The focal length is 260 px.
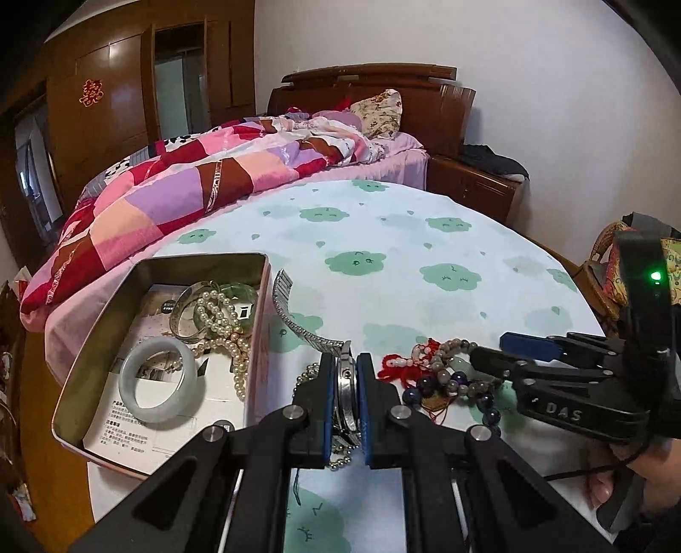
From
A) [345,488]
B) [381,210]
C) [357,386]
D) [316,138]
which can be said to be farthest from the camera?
[316,138]

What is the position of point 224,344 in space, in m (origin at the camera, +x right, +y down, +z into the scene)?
(-0.087, 0.037, 0.176)

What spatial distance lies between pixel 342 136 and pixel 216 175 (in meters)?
0.659

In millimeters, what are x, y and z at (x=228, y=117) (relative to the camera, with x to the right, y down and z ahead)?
(-1397, -2143, 2440)

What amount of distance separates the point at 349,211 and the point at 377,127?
4.125 feet

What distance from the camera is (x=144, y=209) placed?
56.8 cm

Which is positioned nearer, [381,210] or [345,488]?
[345,488]

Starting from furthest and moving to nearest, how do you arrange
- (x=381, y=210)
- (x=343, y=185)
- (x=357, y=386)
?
1. (x=343, y=185)
2. (x=381, y=210)
3. (x=357, y=386)

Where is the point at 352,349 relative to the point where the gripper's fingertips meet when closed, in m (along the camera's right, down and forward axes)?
(0.008, 0.010, 0.076)

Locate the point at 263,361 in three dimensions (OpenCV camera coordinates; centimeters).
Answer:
(-5.5, 4.7, 17.1)

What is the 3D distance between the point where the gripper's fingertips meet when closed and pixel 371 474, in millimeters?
78

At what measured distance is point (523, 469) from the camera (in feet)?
0.149

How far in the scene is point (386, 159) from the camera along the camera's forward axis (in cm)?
117.8

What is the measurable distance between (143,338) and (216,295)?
94mm

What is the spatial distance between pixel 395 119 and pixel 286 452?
1.680 metres

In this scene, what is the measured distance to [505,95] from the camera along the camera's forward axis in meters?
0.996

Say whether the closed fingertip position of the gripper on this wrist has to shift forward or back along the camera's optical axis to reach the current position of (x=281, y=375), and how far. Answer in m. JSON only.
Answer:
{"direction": "forward", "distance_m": 0.055}

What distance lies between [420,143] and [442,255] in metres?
1.423

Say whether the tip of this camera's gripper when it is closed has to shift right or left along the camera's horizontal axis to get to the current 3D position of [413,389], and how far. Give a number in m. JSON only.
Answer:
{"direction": "right", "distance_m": 0.049}

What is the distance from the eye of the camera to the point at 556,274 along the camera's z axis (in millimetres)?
264

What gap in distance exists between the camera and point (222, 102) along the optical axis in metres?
2.251

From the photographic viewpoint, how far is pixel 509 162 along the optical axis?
3.788ft

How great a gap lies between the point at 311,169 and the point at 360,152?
281 mm

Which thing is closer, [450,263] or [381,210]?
[450,263]

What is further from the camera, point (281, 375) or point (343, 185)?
point (343, 185)

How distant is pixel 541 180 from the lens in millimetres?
1142

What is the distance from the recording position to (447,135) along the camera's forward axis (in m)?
1.241
